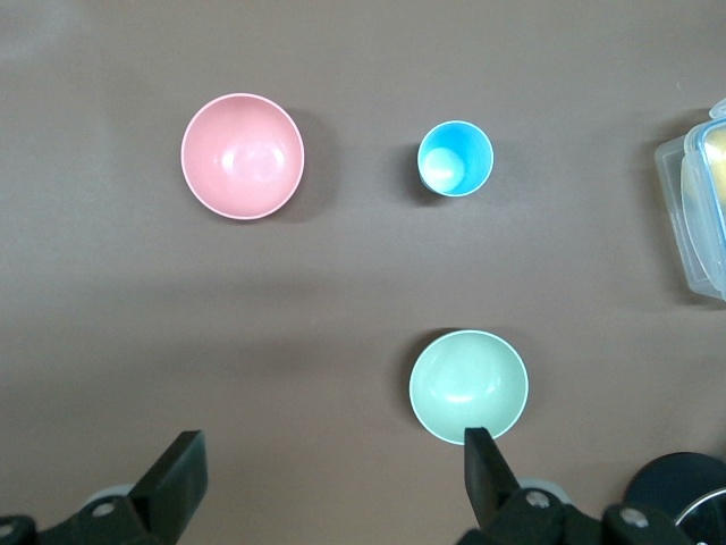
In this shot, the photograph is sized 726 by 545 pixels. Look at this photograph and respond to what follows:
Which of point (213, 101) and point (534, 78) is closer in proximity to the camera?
point (213, 101)

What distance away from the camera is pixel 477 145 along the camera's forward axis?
0.480 m

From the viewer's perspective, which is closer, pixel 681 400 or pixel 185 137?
pixel 185 137

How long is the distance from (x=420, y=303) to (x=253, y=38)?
371 mm

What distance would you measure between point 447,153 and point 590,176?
0.567ft

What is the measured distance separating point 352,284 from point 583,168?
0.309 meters

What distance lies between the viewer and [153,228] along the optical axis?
0.533 metres

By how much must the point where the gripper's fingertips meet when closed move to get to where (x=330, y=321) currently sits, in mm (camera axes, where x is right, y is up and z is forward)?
(-32, 1, 378)

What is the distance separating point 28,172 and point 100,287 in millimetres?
163

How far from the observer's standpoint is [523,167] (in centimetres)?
52.0

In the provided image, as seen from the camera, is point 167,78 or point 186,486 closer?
point 186,486

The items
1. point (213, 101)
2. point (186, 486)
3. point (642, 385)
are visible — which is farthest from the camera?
point (642, 385)

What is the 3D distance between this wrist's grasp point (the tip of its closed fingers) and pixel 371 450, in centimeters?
42.7

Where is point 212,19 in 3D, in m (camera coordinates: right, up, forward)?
(-0.179, 0.297, 0.508)

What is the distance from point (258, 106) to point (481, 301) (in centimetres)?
34.3

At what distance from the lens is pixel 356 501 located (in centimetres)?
56.4

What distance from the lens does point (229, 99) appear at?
0.470 meters

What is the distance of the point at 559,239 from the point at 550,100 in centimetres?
16.3

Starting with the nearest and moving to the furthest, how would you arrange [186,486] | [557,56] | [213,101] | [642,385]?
[186,486] < [213,101] < [557,56] < [642,385]

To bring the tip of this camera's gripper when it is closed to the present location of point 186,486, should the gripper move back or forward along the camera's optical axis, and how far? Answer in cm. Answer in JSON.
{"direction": "back", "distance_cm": 3.2}

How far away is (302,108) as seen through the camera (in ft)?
1.694

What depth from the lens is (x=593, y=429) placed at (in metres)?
0.550

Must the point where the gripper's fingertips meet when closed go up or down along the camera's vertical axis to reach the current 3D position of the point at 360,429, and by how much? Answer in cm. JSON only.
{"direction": "down", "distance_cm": 13.7}

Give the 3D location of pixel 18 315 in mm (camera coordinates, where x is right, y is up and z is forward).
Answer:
(-436, -51, 546)

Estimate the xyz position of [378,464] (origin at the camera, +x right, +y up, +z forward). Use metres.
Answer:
(0.016, -0.244, 0.560)

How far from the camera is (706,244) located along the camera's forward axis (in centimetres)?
46.8

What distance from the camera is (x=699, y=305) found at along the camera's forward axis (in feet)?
1.746
